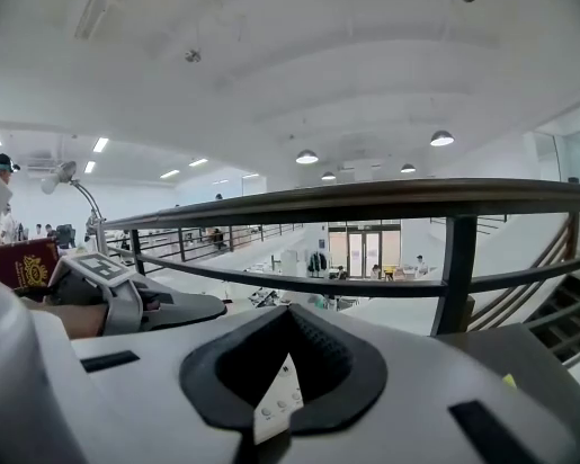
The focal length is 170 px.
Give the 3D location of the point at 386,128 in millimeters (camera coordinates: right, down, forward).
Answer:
(2861, -2988, 4058)

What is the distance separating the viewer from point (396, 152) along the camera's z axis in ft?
17.937

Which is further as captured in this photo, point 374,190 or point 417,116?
point 417,116

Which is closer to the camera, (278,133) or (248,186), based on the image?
(278,133)

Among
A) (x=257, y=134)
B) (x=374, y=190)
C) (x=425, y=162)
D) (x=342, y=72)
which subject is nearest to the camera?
(x=374, y=190)

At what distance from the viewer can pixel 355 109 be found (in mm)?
3544

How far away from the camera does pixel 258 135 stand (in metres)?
4.265

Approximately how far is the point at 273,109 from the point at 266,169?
1817mm

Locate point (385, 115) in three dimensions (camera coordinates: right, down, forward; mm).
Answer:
(2587, -3092, 3588)

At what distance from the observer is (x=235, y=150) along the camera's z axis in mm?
3724

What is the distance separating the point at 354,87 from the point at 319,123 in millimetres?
1494

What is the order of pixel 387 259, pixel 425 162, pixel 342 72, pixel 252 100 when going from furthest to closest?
pixel 387 259
pixel 425 162
pixel 252 100
pixel 342 72

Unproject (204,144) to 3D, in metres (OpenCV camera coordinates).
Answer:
(-1.733, -1.740, 2.942)

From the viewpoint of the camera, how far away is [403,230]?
21.222 feet

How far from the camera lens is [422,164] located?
211.13 inches

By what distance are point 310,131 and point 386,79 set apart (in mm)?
2551

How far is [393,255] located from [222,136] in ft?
25.889

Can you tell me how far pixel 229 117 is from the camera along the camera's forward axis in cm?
323.4

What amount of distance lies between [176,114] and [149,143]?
725mm

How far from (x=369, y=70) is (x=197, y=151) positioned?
3784 millimetres

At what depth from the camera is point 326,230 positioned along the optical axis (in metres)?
7.910

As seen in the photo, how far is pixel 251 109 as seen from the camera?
3513 millimetres

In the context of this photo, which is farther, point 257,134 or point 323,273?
point 323,273
